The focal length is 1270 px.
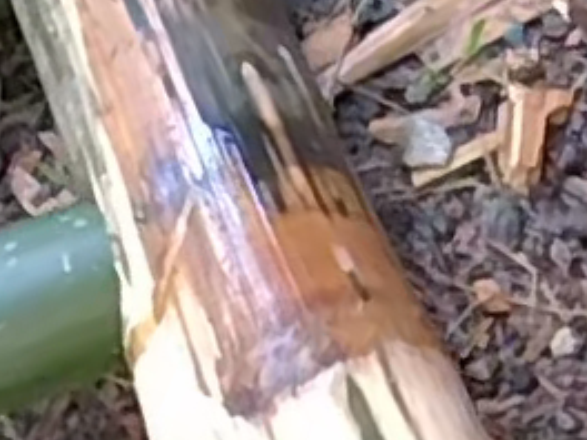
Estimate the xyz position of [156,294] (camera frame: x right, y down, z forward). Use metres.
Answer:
(-0.046, 0.025, 0.432)

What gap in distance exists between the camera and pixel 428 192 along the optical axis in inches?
22.56

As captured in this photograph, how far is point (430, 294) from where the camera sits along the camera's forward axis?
553 millimetres

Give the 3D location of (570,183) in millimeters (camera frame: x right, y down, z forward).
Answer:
(126, -17, 570)

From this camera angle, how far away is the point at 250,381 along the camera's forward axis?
403 millimetres

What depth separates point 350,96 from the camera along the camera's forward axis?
0.587 meters

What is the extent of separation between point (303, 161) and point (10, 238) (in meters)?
0.107

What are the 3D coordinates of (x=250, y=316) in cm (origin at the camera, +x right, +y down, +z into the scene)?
(-1.4, 3.1, 41.1)

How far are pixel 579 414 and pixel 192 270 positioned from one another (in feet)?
0.633

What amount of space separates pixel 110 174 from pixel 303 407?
11.6 centimetres

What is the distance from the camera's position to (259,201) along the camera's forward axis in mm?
428

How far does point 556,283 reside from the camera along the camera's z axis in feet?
1.808

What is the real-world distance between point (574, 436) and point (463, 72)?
0.581 ft

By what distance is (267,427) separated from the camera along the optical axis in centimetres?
39.6

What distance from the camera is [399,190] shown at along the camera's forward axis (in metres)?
0.574

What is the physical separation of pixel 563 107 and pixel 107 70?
0.742 feet

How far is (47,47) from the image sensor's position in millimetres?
491

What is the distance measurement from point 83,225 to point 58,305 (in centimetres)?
3.0
